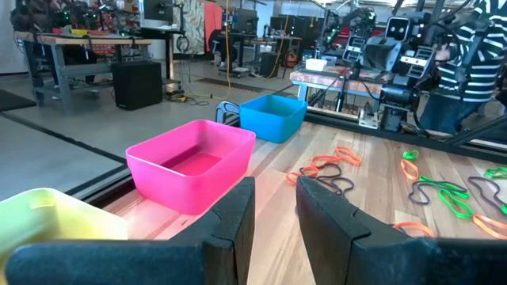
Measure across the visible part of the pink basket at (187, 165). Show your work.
Real size ≈ 19.1 cm
Edges: (139, 191), (254, 143)
Size in the image = √((254 − 139)² + (191 − 143)²) = 125 px
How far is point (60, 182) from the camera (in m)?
1.77
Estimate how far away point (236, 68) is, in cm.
519.8
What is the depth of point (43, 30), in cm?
280.0
